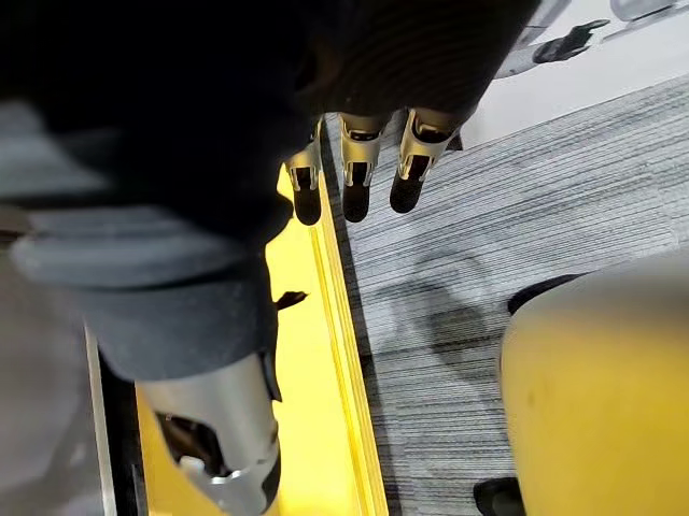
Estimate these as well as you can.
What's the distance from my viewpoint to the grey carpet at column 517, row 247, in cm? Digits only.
50.7
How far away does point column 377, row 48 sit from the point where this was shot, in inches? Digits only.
2.4
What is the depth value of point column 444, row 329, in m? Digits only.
0.558
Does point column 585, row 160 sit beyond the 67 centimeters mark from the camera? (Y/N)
N
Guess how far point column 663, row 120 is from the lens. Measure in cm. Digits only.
43.3
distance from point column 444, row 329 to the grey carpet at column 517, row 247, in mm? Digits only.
176
